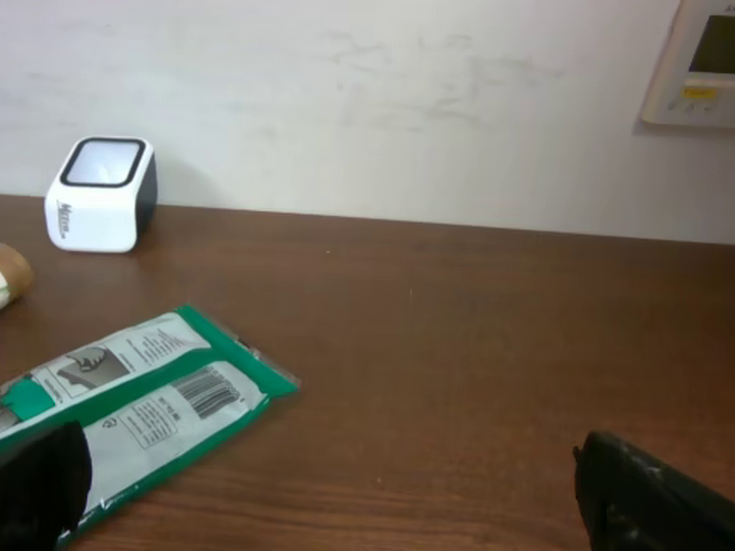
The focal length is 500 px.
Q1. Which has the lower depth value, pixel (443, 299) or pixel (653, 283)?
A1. Pixel (443, 299).

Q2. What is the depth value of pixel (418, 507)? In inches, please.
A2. ~11.0 inches.

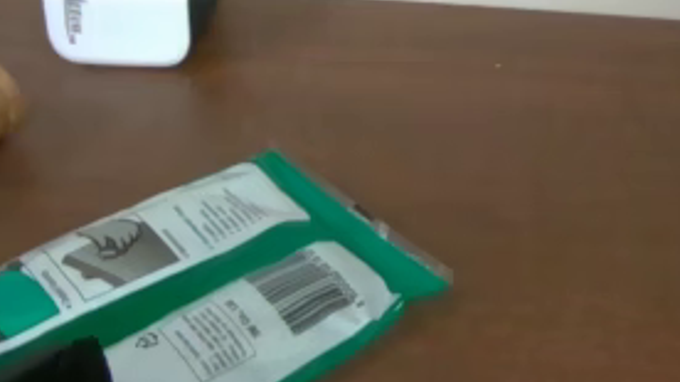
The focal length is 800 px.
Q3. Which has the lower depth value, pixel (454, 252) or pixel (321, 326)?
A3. Pixel (321, 326).

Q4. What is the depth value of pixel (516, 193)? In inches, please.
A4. ~16.2 inches.

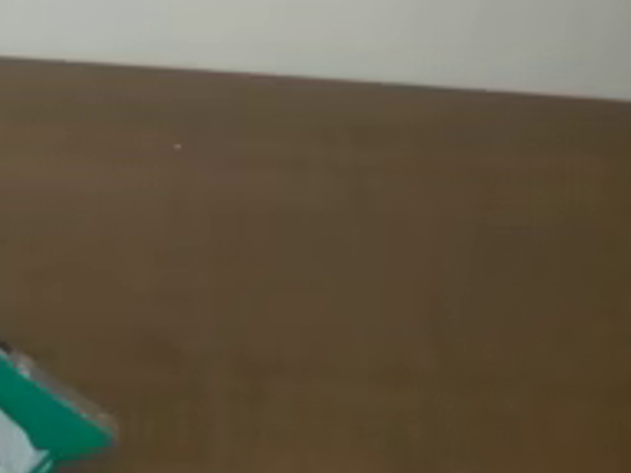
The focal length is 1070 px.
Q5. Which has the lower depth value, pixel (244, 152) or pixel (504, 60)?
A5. Pixel (244, 152).

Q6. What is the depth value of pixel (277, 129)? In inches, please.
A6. ~22.4 inches.

